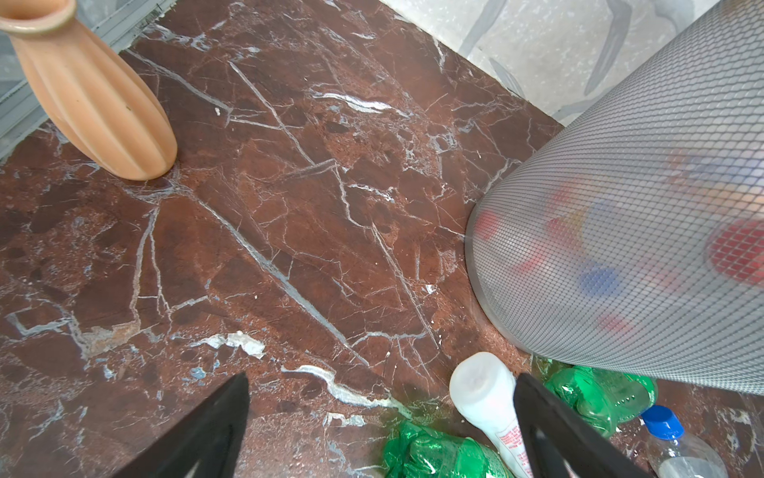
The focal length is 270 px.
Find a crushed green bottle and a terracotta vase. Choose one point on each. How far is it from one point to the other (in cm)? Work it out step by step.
Crushed green bottle: pixel (423, 453), depth ≈ 20.2 cm
Terracotta vase: pixel (96, 98), depth ≈ 15.8 cm
Gap across the image ≈ 30.4 cm
Depth gap = 20.2 - 15.8 = 4.4 cm
Straight-line distance = √(gap across the image² + depth gap²) = √(30.4² + 4.4²) = 30.7 cm
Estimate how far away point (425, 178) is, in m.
0.34
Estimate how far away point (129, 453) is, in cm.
18.4
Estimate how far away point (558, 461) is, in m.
0.08
